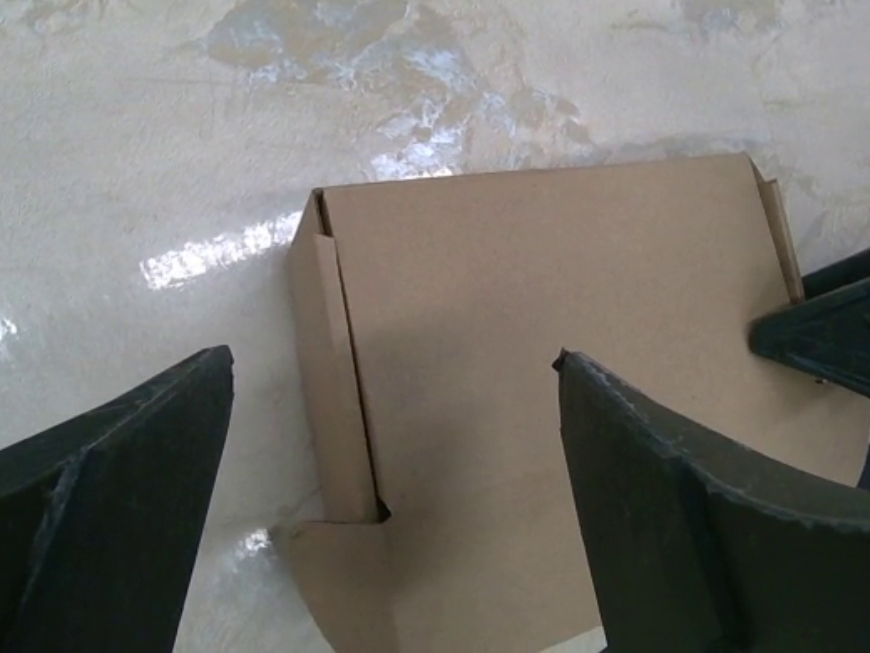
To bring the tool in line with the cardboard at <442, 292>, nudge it right.
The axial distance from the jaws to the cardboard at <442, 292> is 39 millimetres.
